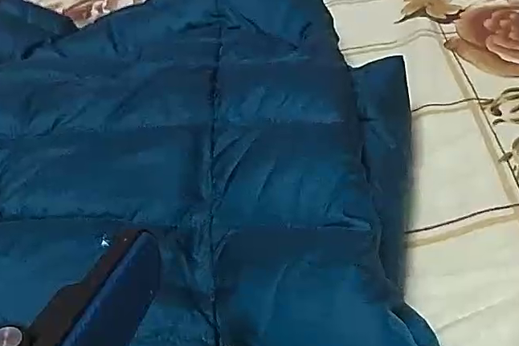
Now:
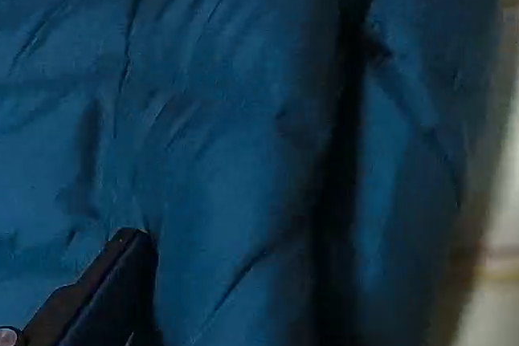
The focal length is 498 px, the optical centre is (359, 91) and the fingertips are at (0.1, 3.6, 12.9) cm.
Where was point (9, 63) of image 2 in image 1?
[101, 120]
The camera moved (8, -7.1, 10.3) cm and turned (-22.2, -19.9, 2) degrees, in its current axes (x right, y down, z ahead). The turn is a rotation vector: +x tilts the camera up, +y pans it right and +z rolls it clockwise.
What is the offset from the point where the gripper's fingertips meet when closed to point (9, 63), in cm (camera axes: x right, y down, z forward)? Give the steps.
Match in image 1: (101, 120)
Lens distortion: too large to triangulate
Estimated depth ≈ 14.9 cm
Right of the camera ≈ -12.8 cm
Down from the camera ≈ -1.0 cm
Offset = (right, down, depth) − fingertips = (-12.8, -1.0, 14.9) − (0.1, 3.6, 12.9) = (-12.9, -4.6, 2.0) cm
Would the fingertips close on that exact spot? no
